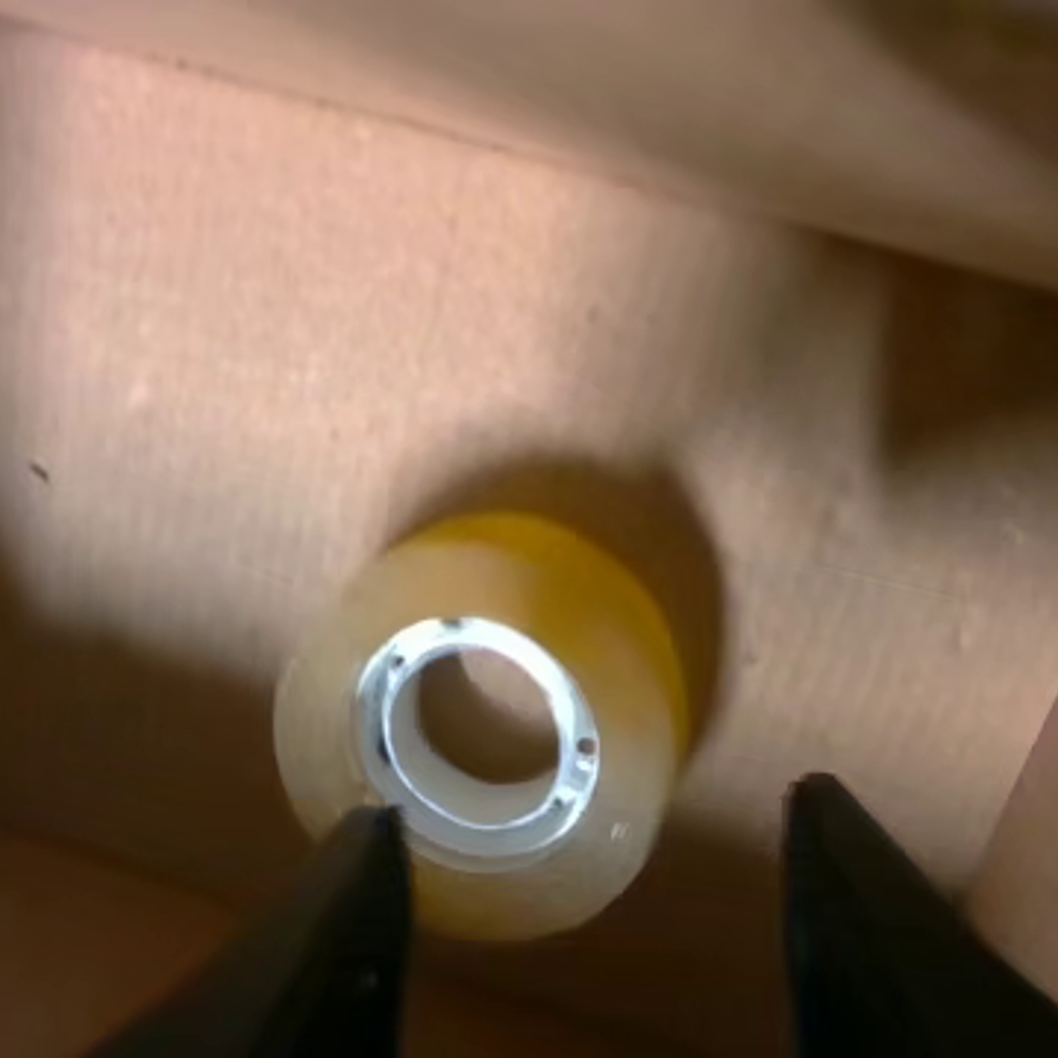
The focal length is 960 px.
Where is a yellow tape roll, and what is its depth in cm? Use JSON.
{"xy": [501, 586], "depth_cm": 12.6}
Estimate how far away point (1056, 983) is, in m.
0.114
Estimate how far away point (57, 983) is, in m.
0.143
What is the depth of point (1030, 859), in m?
0.128
